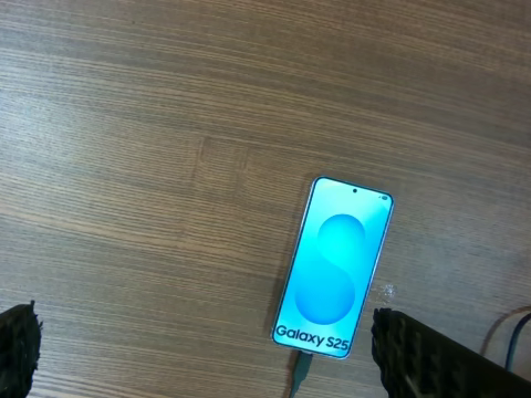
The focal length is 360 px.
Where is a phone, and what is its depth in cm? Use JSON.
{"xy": [349, 209], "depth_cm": 29.7}
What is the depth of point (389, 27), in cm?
29.7
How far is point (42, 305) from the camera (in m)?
0.297
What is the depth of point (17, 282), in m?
0.295
